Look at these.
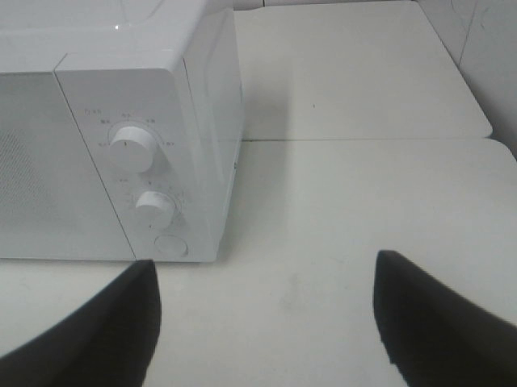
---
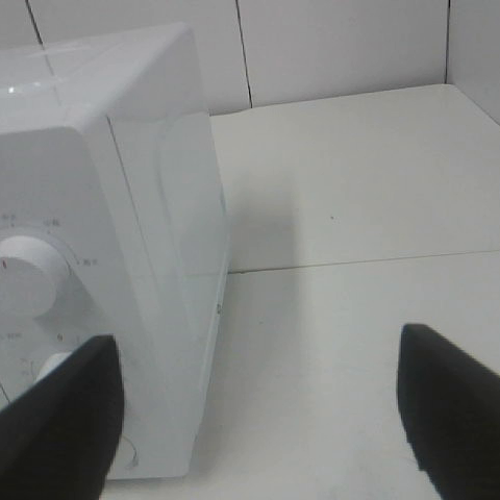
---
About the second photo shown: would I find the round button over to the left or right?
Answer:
left
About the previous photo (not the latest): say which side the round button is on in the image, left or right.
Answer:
left
